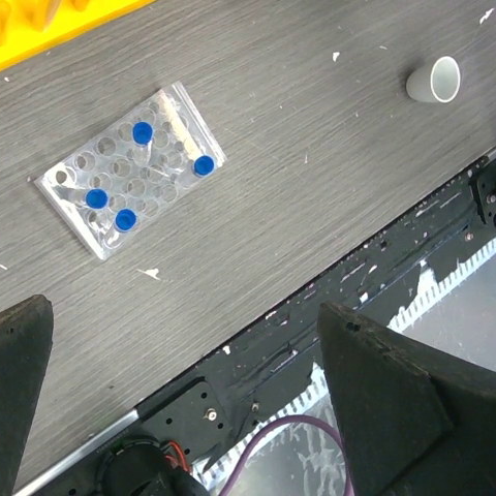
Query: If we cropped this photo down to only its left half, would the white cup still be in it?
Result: no
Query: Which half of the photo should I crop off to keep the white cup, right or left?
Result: left
